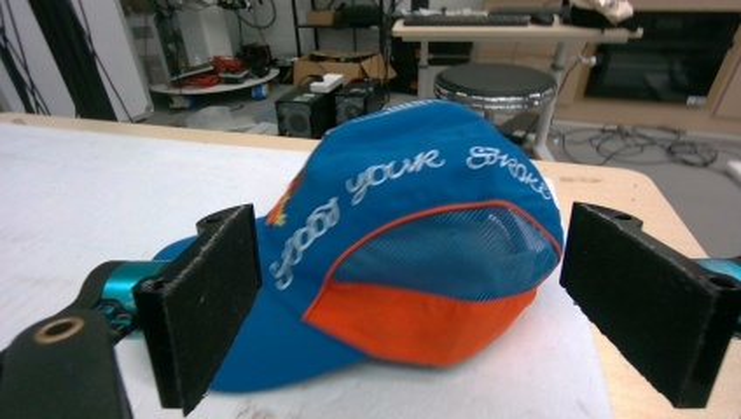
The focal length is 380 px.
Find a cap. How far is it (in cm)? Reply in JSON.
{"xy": [409, 233], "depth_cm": 17.8}
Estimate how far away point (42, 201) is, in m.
0.353
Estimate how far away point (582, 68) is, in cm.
215.3
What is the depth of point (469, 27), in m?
1.279
